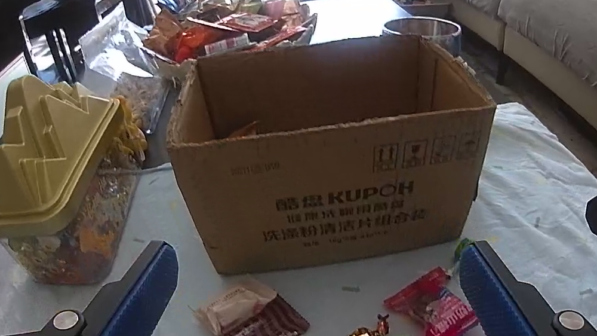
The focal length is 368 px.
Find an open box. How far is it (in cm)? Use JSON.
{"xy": [335, 155], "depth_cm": 23.9}
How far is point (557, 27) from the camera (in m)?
0.892
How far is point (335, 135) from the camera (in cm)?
23.0
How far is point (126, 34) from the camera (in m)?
0.576
